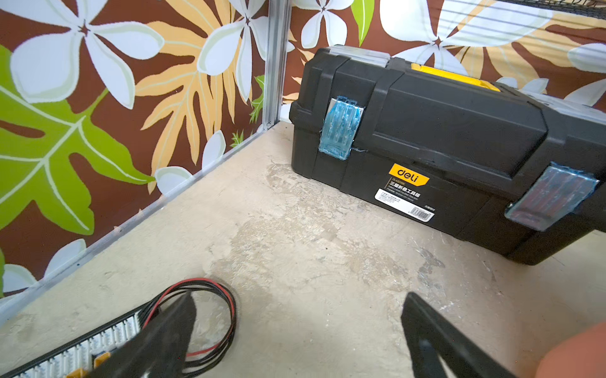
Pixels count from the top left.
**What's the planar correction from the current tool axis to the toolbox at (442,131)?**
0.17 meters to the right, 0.03 meters up.

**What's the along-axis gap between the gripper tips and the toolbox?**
0.19 meters.

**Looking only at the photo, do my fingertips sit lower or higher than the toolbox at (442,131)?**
Lower.

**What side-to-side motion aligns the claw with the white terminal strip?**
0.16 meters to the left.

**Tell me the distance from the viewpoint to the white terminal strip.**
0.15 meters.

